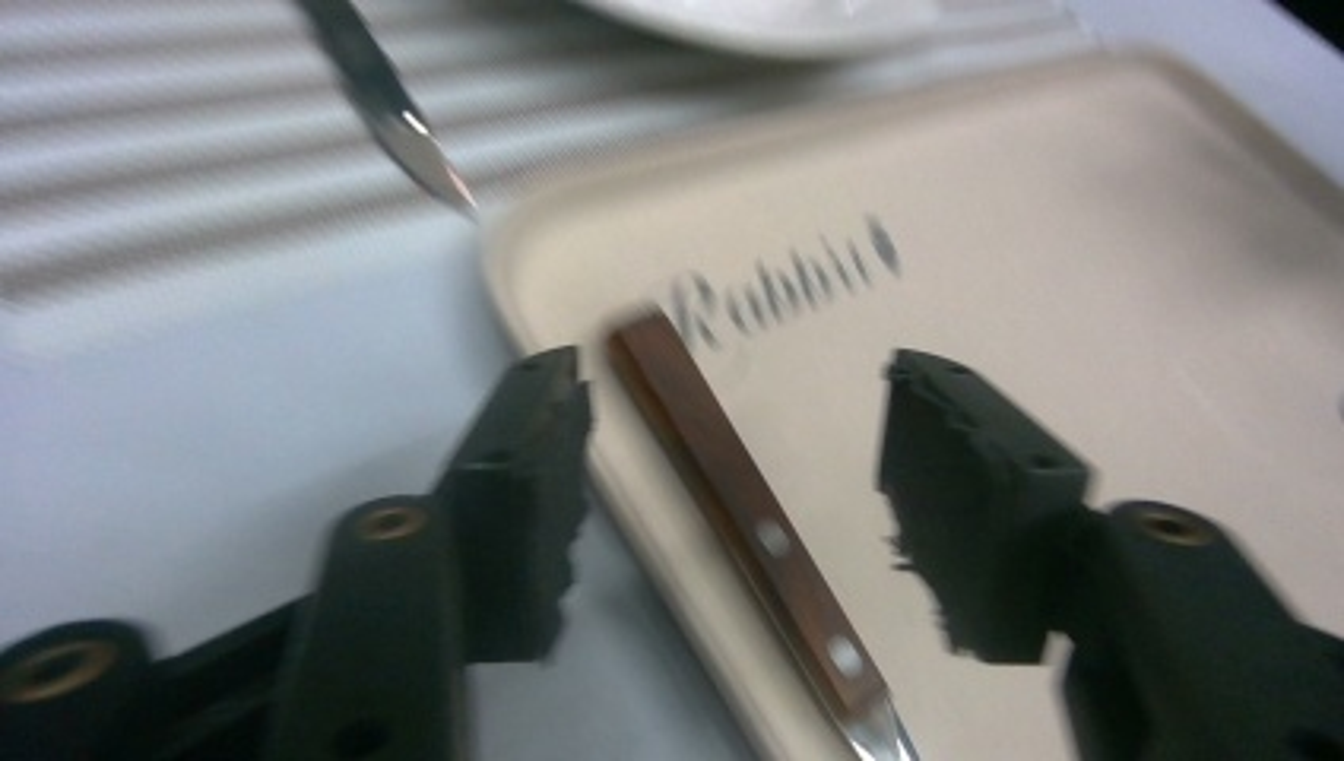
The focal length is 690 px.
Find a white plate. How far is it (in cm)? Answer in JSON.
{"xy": [781, 36], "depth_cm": 20.4}
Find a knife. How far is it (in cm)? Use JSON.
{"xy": [654, 369], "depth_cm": 16.0}
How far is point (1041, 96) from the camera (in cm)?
29.9
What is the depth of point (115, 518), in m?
0.124
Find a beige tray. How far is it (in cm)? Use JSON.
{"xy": [1114, 226], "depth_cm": 26.4}
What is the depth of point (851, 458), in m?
0.173
